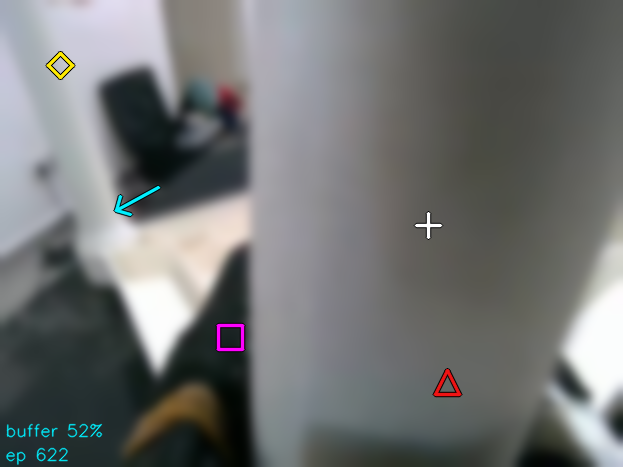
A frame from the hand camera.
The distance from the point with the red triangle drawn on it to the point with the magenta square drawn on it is 0.037 m.
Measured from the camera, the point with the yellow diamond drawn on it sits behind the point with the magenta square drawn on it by 0.225 m.
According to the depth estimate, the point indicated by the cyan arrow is 0.361 m from the camera.
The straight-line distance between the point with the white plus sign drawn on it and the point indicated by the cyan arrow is 0.363 m.
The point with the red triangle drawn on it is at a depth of 0.061 m.
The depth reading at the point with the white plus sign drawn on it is 0.056 m.
